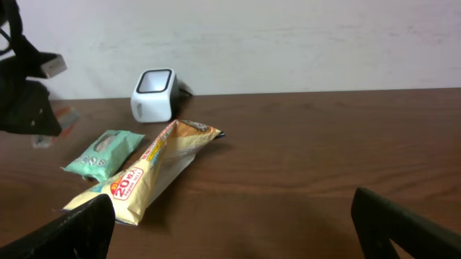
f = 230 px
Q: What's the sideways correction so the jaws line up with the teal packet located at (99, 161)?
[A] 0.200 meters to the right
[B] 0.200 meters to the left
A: [B] 0.200 meters to the left
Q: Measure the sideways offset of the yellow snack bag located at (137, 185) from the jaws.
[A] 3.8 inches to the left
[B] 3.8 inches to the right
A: [A] 3.8 inches to the left
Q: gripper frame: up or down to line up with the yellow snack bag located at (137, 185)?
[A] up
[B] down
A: [B] down
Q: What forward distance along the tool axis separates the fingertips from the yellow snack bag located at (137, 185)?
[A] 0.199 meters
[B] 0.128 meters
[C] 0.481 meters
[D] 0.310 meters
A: [B] 0.128 meters
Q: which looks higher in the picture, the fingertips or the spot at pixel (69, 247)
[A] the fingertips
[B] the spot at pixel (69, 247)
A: [A] the fingertips
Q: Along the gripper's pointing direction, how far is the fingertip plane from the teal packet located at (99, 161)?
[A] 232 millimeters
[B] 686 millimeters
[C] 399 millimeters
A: [A] 232 millimeters
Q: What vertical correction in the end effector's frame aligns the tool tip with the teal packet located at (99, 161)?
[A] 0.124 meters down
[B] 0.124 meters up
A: [A] 0.124 meters down
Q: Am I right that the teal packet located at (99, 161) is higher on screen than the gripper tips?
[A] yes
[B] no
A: [A] yes
